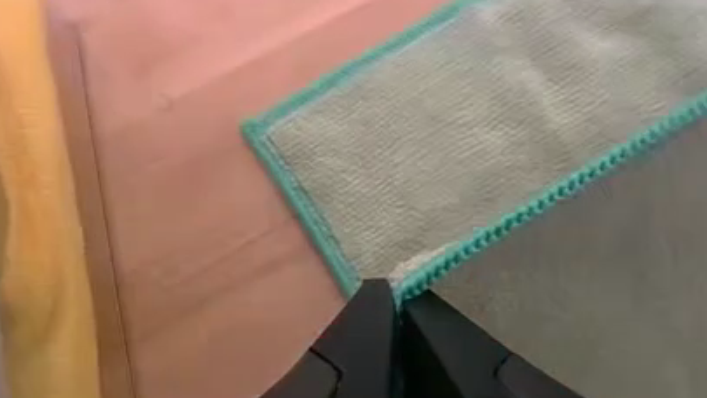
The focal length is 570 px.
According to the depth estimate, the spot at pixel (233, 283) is 182 mm from the camera.
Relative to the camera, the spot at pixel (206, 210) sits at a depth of 187 mm.
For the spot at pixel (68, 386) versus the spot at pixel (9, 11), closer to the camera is the spot at pixel (68, 386).
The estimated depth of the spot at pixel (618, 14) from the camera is 198 mm.
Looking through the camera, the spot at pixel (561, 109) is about 192 mm away.
